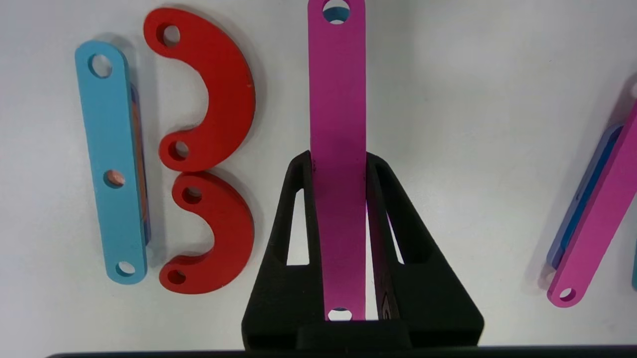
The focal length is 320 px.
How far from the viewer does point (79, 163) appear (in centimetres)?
15.9

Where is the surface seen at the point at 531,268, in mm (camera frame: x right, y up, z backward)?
(130, -55, -191)

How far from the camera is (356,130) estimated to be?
11.3cm

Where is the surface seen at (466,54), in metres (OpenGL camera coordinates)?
(0.071, 0.057, -0.150)

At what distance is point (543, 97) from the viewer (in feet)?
0.518

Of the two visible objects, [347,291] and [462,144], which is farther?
[462,144]

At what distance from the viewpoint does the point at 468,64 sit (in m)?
0.151

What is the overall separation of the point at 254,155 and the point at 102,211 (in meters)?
0.079

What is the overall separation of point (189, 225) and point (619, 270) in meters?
0.257

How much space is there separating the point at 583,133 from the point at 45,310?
31.4 cm

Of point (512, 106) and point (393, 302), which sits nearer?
point (393, 302)

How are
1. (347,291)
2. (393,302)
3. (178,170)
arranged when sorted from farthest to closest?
(178,170) → (347,291) → (393,302)

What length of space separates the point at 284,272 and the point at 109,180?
0.397 feet

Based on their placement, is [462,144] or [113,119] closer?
[113,119]

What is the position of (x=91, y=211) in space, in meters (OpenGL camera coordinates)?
(-0.118, -0.018, -0.168)

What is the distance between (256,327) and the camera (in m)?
0.066

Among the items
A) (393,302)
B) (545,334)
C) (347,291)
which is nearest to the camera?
(393,302)

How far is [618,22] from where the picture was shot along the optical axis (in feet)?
0.486

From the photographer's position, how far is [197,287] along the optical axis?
0.177 m

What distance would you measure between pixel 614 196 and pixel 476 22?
11.9 centimetres

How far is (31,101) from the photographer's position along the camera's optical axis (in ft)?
0.488

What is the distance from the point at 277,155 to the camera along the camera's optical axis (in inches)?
6.38

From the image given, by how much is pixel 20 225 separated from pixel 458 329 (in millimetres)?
212
